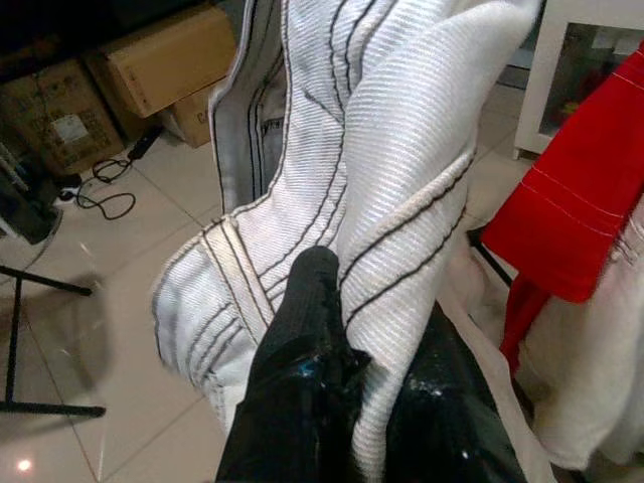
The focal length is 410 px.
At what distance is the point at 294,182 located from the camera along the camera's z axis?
0.110 m

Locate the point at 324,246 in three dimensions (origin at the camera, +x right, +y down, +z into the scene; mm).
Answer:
(1, 2, 100)

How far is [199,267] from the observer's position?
11.6cm

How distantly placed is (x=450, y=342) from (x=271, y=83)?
107 millimetres

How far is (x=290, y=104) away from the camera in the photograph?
0.103m

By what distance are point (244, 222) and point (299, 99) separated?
38 mm

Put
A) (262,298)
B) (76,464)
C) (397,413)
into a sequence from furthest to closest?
1. (76,464)
2. (262,298)
3. (397,413)

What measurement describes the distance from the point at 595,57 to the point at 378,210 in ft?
3.735

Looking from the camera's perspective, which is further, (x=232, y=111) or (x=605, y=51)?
(x=605, y=51)

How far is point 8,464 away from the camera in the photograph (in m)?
0.876

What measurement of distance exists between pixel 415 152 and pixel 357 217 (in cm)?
1.3

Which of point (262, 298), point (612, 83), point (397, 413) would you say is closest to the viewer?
point (397, 413)

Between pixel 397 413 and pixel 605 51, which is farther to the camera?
pixel 605 51

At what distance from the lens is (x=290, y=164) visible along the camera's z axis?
0.362 feet

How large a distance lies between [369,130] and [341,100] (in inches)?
1.30

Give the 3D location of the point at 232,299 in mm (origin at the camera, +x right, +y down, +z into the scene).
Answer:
(-25, 17, 111)

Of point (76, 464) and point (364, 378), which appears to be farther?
point (76, 464)

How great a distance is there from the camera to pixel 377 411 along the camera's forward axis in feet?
0.185

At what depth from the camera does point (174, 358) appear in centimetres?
12.9

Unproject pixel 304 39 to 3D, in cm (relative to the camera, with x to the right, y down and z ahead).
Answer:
(-0.4, -4.5, 9.1)

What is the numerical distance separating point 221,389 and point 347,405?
0.077 meters

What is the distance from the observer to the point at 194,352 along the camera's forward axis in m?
0.124

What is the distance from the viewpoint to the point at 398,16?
0.063 m
